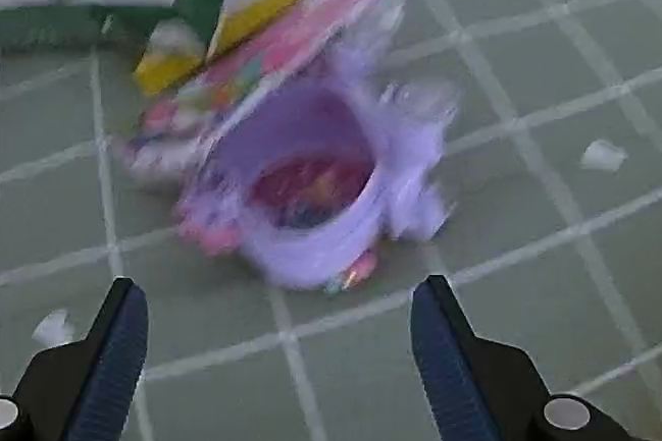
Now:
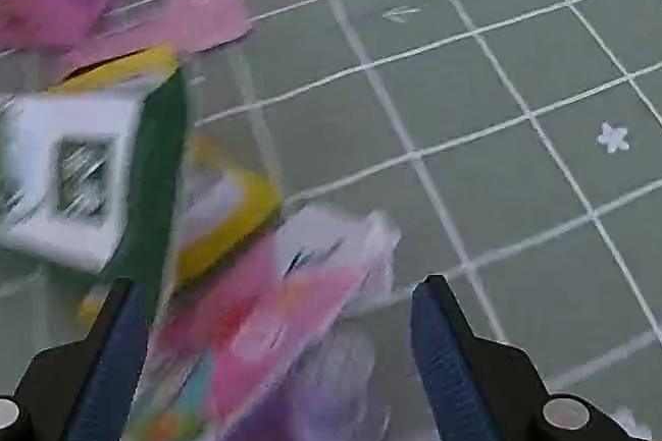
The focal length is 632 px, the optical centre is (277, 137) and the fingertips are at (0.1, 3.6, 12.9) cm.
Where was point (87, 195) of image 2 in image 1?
out of view
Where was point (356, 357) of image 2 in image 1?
[376, 47]
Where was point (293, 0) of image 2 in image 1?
out of view
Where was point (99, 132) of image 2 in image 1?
out of view
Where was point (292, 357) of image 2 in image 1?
[331, 30]
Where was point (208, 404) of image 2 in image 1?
[263, 69]
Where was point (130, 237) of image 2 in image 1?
out of view
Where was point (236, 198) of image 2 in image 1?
out of view
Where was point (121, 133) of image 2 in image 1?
out of view
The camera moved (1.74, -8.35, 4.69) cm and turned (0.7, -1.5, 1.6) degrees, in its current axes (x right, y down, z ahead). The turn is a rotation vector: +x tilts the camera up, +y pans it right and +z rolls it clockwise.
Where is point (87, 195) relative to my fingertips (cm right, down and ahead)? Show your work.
In image 1: out of view, so can't triangulate
Estimated depth ~ 18.9 cm
Right of the camera ~ -5.9 cm
Down from the camera ~ 1.8 cm
Offset = (right, down, depth) - fingertips = (-5.9, 1.8, 18.9) - (0.1, 3.6, 12.9) = (-6.0, -1.8, 6.0) cm
If I closed now, would that point be between the fingertips? no
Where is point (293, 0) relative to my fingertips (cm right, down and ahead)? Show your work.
In image 1: out of view, so can't triangulate
Estimated depth ~ 29.5 cm
Right of the camera = (x - centre x) * depth / focal length = (293 - 277) * 29.5 / 632 = 0.7 cm
Down from the camera = (y - centre y) * depth / focal length = (0 - 137) * 29.5 / 632 = -6.4 cm
Offset = (right, down, depth) - fingertips = (0.7, -6.4, 29.5) - (0.1, 3.6, 12.9) = (0.6, -10.0, 16.6) cm
If I closed now, would that point be between the fingertips? no
